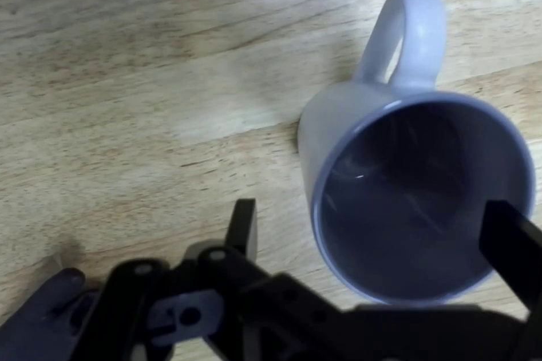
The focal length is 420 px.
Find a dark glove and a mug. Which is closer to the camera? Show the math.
Dark glove: at (32, 341), depth: about 27.9 cm
Mug: at (414, 153), depth: about 24.8 cm
Comparison: 24.8 < 27.9
Closer to the camera: mug
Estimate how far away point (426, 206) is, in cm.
21.6
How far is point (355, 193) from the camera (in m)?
0.261
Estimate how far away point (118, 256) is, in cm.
28.7
